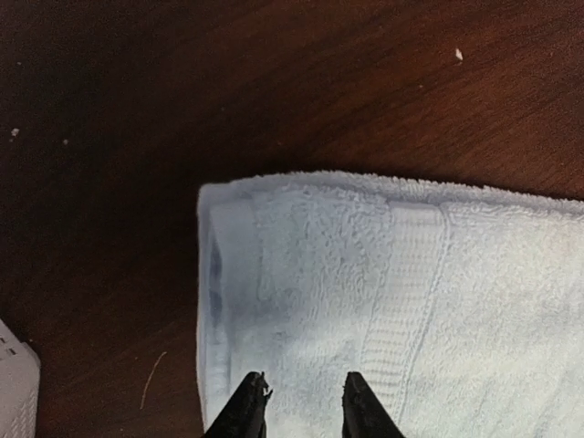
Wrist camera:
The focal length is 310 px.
Query: Lateral offset direction of the towel at pixel <436, 289> relative to the TCP: left or right?
Result: Going by the photo, right.
Query: Tell me whether the hand should shift up or down, as the wrist camera sees it, to point at the towel at pixel <436, 289>.
Result: It has to go up to point at the towel at pixel <436, 289>.
